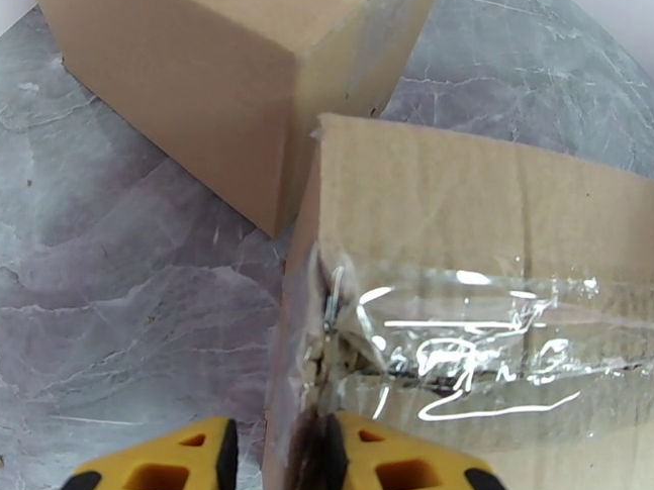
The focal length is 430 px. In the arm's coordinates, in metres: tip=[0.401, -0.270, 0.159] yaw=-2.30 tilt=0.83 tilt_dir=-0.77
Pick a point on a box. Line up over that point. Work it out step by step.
Box: at (222, 24)
Spot straight below the gripper: (274, 393)
Error right in the image ≈ -0.022 m
Error up in the image ≈ 0.112 m
Image right, in the arm's axes = (cos(yaw), sin(yaw)) = (cos(-2.30), sin(-2.30)) = (-0.666, -0.746)
Image up, in the arm's axes = (-sin(yaw), cos(yaw)) = (0.746, -0.666)
Move = error right * image right + error up * image up = -0.022 * (-0.666, -0.746) + 0.112 * (0.746, -0.666) = (0.098, -0.058) m
New position = tip + move = (0.401, -0.270) + (0.098, -0.058) = (0.499, -0.328) m
Length of the move = sqrt(0.098^2 + (-0.058)^2) = 0.114 m
Lined up before the move (within 0.02 m)? 0.114 >= 0.02, so no
